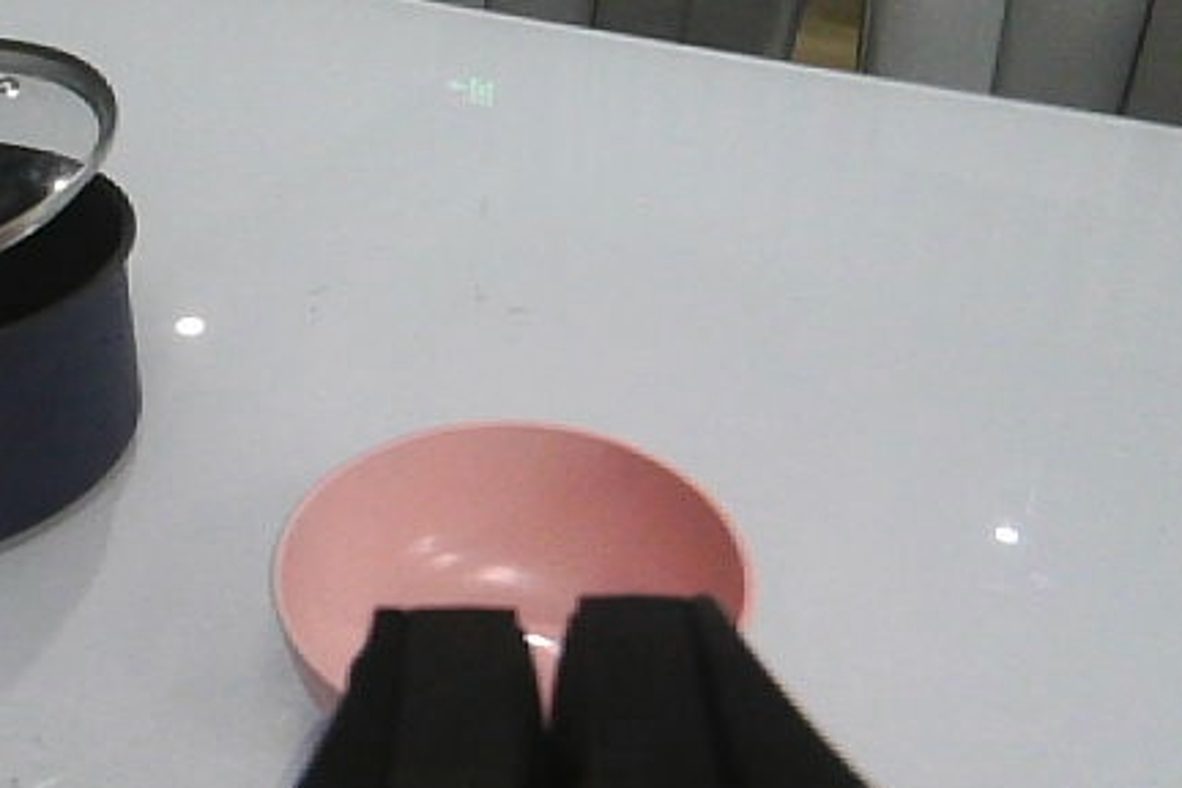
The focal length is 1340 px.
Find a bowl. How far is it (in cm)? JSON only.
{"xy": [526, 518], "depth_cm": 44.0}
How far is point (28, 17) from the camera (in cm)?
92.9
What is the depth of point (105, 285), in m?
0.452
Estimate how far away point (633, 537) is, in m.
0.441
